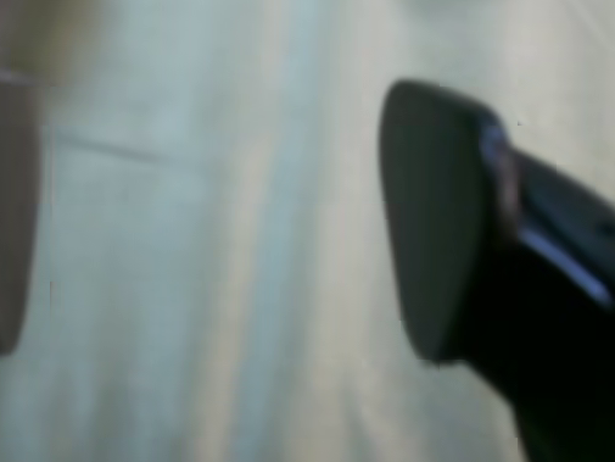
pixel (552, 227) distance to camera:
7.5 centimeters
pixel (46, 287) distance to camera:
21.9 centimeters
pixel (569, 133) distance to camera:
25.5 centimeters
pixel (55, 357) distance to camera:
21.8 centimeters
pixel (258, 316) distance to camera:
23.2 centimeters
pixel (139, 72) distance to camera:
23.0 centimeters
